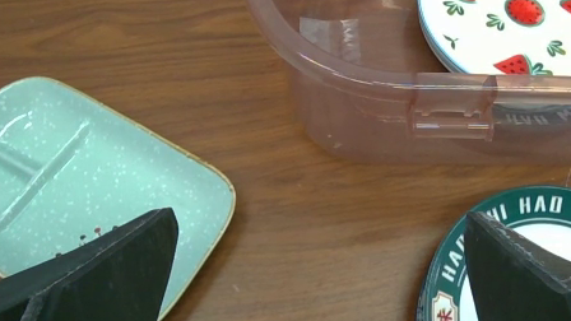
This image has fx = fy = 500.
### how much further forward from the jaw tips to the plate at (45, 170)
Around 15.1 centimeters

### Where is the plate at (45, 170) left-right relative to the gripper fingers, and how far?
Left: 21.6 centimeters

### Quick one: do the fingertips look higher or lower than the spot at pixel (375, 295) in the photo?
Higher

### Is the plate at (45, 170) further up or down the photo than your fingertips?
Up

